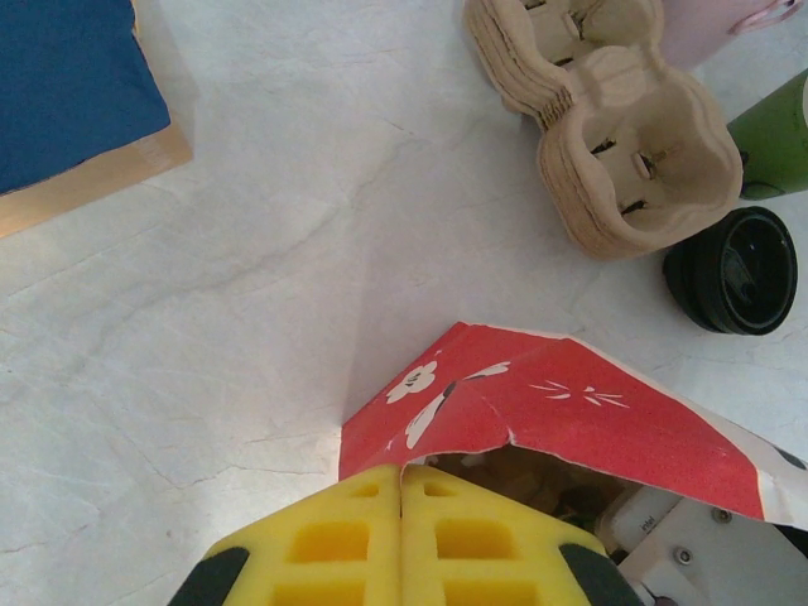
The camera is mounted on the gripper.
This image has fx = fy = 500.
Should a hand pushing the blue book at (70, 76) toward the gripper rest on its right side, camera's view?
No
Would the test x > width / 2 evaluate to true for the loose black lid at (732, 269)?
Yes
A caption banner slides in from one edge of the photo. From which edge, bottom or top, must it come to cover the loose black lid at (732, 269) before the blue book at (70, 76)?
Bottom
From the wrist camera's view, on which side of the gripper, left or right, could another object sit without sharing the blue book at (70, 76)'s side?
Right
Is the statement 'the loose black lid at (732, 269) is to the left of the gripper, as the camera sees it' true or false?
False
